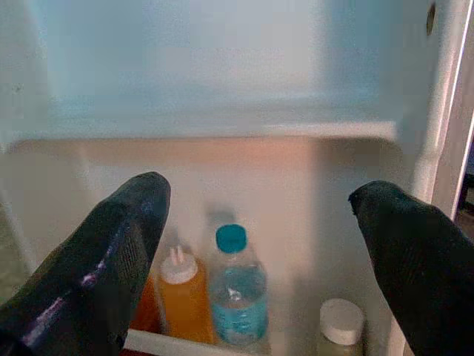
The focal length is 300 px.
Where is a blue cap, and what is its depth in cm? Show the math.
Position in the image: (231, 236)
Edges: (216, 238), (246, 238)
Size in the image = 246 - 216 = 30 px
Physical size ~ 2.6 cm
Distance = focal length * physical size / size in the image = 300 * 2.6 / 30 = 26.0 cm
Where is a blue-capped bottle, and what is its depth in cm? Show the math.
Position in the image: (238, 279)
Edges: (209, 288), (266, 286)
Size in the image = sqrt((266 - 209)**2 + (288 - 286)**2) = 57 px
Physical size ~ 5.6 cm
Distance = focal length * physical size / size in the image = 300 * 5.6 / 57 = 29.5 cm
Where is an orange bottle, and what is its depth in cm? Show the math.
Position in the image: (183, 291)
Edges: (161, 299), (206, 292)
Size in the image = sqrt((206 - 161)**2 + (299 - 292)**2) = 46 px
Physical size ~ 4.5 cm
Distance = focal length * physical size / size in the image = 300 * 4.5 / 46 = 29.3 cm
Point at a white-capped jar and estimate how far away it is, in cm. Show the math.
Position in the image: (341, 318)
Edges: (320, 327), (362, 328)
Size in the image = sqrt((362 - 320)**2 + (328 - 327)**2) = 42 px
Physical size ~ 3.7 cm
Distance = focal length * physical size / size in the image = 300 * 3.7 / 42 = 26.4 cm
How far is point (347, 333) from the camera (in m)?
0.241
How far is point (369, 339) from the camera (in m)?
0.249
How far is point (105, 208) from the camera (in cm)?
7.0
